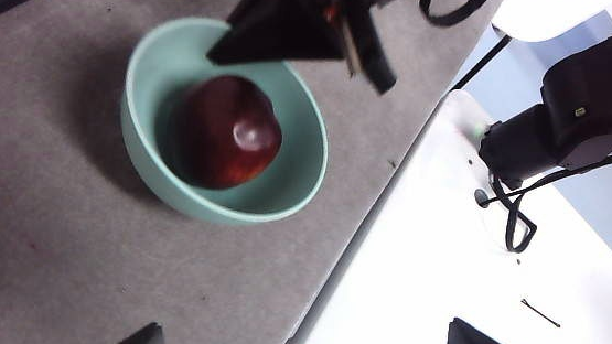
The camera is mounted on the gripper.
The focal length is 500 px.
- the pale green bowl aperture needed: 11.8 centimetres
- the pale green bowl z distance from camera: 29.7 centimetres
